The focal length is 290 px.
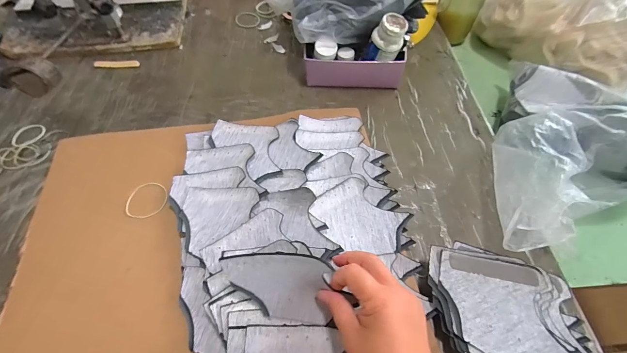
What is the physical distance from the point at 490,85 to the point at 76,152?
0.750 metres

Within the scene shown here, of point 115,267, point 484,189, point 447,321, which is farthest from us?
point 484,189

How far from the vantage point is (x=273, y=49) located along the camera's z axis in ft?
1.910

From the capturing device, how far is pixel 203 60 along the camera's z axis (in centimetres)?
57.2

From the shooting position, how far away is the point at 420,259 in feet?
1.208

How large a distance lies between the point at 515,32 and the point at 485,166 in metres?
0.320

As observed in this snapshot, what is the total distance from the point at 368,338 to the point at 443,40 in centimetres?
55.6

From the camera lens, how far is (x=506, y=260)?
0.317 m

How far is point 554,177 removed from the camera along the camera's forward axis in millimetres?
317

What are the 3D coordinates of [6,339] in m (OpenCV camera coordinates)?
(-0.338, 0.180, 0.320)

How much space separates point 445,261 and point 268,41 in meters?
0.518

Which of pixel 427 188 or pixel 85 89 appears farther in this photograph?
pixel 85 89

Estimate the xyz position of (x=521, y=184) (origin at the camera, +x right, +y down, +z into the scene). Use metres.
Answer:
(0.243, 0.010, 0.339)

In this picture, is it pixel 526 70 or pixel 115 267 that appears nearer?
pixel 115 267

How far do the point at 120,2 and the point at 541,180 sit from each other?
0.793m

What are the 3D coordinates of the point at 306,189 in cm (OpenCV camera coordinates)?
(-0.9, 1.7, 37.9)

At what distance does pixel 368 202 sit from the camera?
0.382 m

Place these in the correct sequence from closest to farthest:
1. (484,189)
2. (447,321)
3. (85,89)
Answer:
(447,321) < (484,189) < (85,89)

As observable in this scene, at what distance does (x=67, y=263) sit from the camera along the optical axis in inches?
14.18

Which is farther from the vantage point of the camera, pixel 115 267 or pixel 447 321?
pixel 115 267

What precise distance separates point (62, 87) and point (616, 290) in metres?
1.815

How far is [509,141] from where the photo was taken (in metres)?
0.377

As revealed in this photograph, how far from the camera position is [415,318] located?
25.5 centimetres
